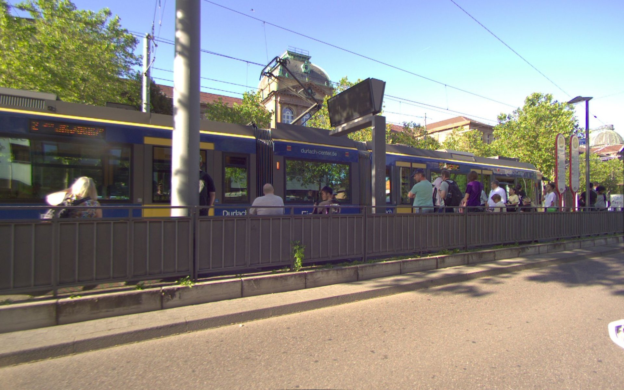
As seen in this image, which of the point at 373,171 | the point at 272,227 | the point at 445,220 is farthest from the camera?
the point at 445,220

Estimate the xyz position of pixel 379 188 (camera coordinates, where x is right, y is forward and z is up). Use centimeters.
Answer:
(131, 645, 16)

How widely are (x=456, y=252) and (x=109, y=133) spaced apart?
7.74 metres

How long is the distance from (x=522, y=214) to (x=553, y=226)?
1767 mm

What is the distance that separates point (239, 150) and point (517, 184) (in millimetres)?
10551

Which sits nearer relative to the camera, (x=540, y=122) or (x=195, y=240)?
(x=195, y=240)

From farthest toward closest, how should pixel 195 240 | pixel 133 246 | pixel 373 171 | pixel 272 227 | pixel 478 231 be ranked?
1. pixel 478 231
2. pixel 373 171
3. pixel 272 227
4. pixel 195 240
5. pixel 133 246

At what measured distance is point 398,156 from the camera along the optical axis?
11.2 m

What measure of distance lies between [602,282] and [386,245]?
4012 millimetres

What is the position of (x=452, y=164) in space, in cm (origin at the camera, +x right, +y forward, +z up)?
(551, 1276, 126)

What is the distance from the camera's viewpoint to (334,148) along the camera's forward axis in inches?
386

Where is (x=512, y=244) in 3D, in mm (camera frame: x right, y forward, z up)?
(4834, 7800, -1111)

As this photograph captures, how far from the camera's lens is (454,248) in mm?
6855

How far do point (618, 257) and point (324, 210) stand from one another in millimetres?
8623

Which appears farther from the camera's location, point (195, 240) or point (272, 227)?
point (272, 227)

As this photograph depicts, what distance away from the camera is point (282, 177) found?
8.93 meters

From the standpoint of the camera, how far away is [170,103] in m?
4.23

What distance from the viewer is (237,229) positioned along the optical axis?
14.7 feet

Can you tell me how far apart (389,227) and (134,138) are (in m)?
5.77

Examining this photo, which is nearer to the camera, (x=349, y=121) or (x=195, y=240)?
(x=195, y=240)

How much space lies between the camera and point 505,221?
26.0ft

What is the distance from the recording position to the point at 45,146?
8.02m

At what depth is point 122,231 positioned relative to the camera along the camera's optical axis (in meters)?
3.76
